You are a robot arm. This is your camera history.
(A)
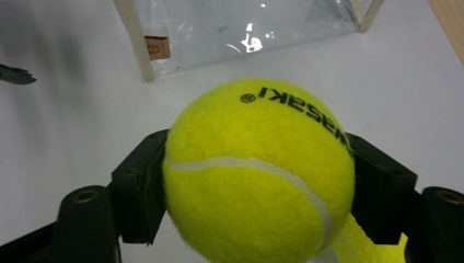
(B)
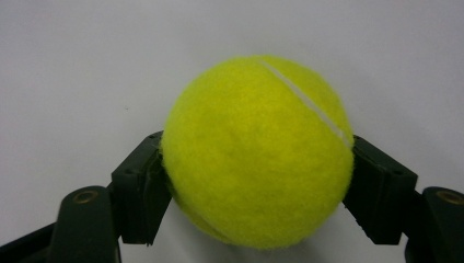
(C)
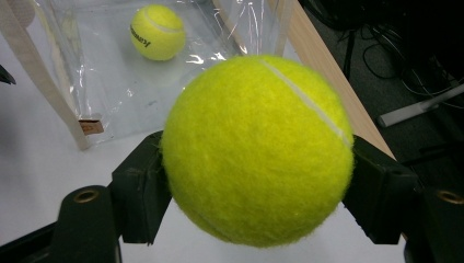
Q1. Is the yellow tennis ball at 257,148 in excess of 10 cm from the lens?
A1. Nope

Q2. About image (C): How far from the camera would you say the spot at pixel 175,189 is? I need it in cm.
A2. 7.6 cm

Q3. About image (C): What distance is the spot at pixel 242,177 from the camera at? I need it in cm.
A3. 6.3 cm

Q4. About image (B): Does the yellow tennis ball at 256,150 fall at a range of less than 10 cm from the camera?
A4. Yep

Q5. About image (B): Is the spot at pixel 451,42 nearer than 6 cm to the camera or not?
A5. Nope

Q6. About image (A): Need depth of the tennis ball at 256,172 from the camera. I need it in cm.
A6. 6.1 cm

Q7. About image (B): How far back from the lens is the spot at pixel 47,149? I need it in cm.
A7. 12.1 cm

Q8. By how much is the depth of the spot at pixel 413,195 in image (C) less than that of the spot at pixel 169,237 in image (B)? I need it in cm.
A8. 4.3 cm

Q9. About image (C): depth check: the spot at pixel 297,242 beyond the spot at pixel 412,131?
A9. Nope

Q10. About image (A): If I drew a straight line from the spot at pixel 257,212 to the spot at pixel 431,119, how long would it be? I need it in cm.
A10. 28.1 cm

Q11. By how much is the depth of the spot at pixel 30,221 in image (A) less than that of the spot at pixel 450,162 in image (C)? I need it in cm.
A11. 112.8 cm

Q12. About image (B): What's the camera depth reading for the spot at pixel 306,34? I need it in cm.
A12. 14.1 cm

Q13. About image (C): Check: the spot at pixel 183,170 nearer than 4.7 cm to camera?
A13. Nope

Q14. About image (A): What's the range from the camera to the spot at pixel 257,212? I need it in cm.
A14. 6.0 cm

